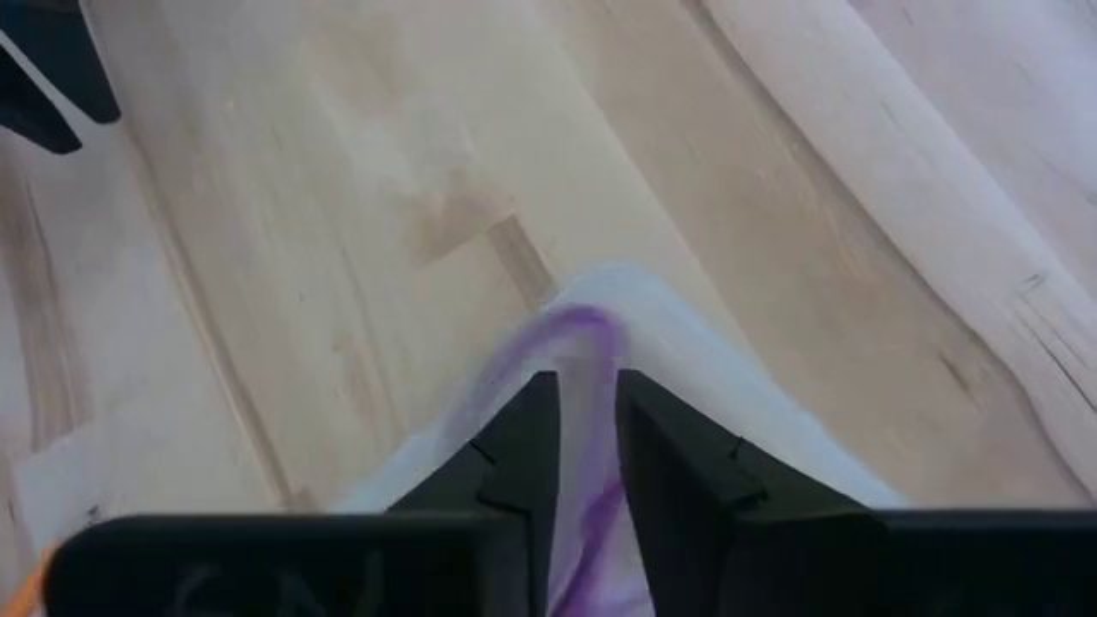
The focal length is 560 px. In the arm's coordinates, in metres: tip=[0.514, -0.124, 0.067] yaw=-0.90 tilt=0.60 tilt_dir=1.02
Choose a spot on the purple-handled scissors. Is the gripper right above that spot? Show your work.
Purple-handled scissors: pixel (576, 336)
Where the gripper would land: (628, 410)
Offset right in the picture ≈ -0.016 m
Offset up in the picture ≈ 0.024 m
Picture right, in the arm's axes = (cos(yaw), sin(yaw)) = (cos(-0.90), sin(-0.90)) = (0.622, -0.783)
Picture up, in the arm's axes = (-sin(yaw), cos(yaw)) = (0.783, 0.622)
Move = offset right · picture right + offset up · picture up = -0.016 · (0.622, -0.783) + 0.024 · (0.783, 0.622) = (0.009, 0.027) m
Goal = tip + move = (0.514, -0.124) + (0.009, 0.027) = (0.523, -0.097) m
Distance to move = √(0.009² + 0.027²) = 0.028 m
Lined up (within 0.02 m)? 0.028 ≥ 0.02, so no
